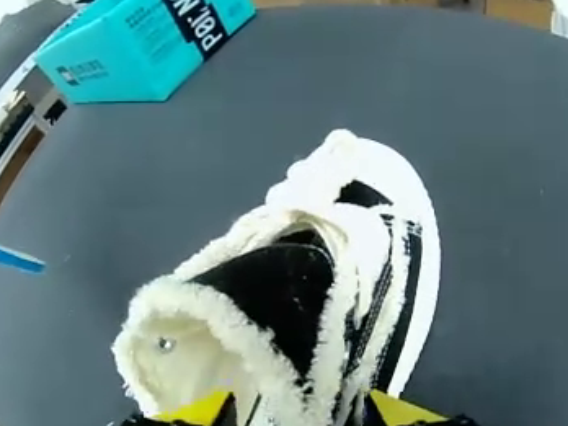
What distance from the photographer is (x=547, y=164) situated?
0.20 m

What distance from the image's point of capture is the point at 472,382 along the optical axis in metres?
0.15

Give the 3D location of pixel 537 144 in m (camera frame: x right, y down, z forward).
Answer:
(0.198, -0.062, 0.214)

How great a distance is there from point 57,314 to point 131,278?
109 millimetres

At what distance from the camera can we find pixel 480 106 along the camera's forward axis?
251 millimetres

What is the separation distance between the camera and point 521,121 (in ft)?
0.75

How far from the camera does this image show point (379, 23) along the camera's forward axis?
0.37m

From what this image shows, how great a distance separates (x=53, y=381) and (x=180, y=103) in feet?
1.12

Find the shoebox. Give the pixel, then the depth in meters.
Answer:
(144, 30), 0.347 meters

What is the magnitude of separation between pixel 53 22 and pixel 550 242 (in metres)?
2.77

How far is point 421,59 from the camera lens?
306mm

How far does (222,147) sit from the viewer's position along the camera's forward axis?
1.043ft

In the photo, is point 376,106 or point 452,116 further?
point 376,106

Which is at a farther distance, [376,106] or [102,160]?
[102,160]

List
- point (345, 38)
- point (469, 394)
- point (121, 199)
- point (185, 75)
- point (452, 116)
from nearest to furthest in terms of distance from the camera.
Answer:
point (469, 394)
point (452, 116)
point (121, 199)
point (345, 38)
point (185, 75)

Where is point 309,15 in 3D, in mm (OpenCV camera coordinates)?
(33, -285, 433)

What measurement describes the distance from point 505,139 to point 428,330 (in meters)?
0.17

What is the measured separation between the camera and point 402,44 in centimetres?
32.9
